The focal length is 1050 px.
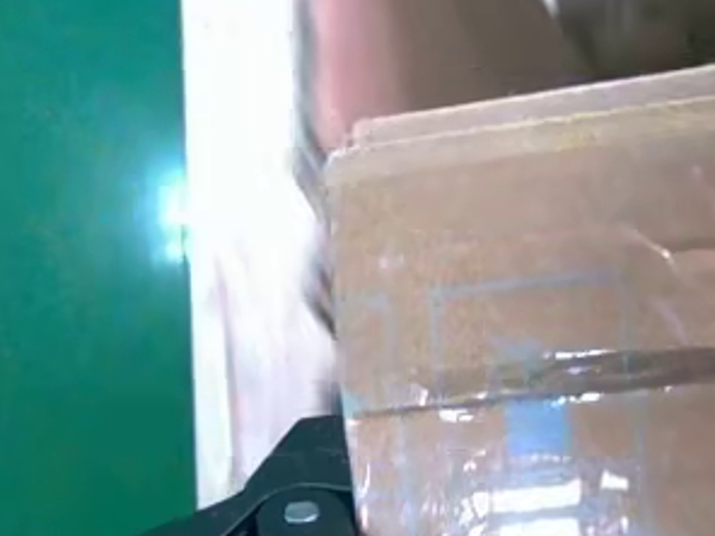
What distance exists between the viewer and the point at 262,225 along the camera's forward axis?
0.408 m

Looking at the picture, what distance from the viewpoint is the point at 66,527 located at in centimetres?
43.9

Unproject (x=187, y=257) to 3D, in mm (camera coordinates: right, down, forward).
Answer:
(-64, -3, 424)

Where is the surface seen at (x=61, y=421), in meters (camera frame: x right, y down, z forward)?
(-0.119, 0.063, 0.445)

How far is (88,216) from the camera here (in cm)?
44.8

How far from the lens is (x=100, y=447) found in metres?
0.435

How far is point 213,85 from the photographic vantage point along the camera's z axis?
424 mm

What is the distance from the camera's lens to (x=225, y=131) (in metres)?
0.420

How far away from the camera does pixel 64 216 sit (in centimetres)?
45.4

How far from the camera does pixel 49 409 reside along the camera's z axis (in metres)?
0.449

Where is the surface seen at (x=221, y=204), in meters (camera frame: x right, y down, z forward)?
(-0.050, -0.024, 0.417)

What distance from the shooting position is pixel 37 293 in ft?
1.498
